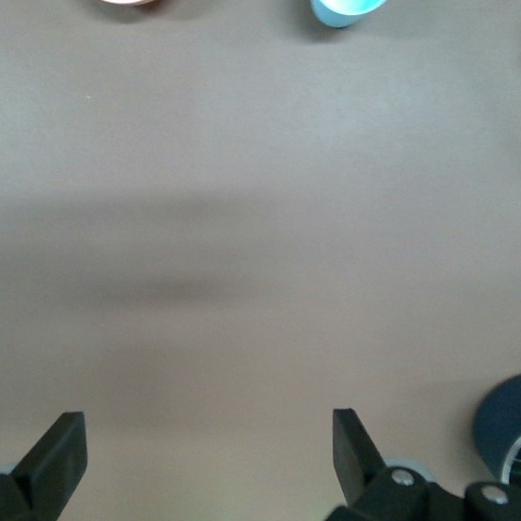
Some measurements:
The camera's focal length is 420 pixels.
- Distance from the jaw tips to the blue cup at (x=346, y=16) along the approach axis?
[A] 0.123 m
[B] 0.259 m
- B
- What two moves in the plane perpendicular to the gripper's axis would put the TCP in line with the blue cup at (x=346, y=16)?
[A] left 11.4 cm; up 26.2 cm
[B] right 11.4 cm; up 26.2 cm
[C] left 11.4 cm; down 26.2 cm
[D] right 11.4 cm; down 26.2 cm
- B
